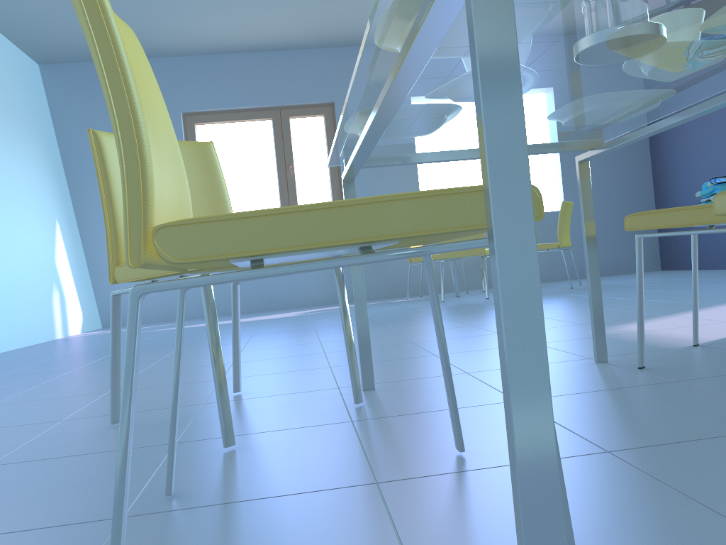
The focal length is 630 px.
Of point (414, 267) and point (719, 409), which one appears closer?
point (719, 409)

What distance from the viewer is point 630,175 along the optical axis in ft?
21.3

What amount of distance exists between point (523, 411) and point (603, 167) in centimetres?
654

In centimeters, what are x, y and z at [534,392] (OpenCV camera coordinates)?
(12, 9, 46)

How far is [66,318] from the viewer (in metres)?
5.14

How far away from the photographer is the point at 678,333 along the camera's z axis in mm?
2067

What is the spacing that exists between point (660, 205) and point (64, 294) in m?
5.69

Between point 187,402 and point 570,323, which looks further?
point 570,323

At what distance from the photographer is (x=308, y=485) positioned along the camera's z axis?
0.92 m

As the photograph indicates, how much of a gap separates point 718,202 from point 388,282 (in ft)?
17.0

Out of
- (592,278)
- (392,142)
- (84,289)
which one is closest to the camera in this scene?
(392,142)

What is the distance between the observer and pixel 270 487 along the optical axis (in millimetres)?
934

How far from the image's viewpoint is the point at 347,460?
3.37 ft

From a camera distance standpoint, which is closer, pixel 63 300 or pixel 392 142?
pixel 392 142

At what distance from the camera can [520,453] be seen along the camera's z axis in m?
0.46

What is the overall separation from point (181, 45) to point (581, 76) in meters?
5.41

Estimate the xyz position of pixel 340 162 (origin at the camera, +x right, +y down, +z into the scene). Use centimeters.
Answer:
(-6, -27, 156)

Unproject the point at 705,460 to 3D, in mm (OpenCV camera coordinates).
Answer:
(472, 259, 868)

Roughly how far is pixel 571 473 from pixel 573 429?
0.22m

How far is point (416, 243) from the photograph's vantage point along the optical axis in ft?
2.92

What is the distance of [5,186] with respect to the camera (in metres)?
4.50

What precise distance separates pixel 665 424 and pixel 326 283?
5.15m

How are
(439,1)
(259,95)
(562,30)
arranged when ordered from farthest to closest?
(259,95) > (562,30) > (439,1)
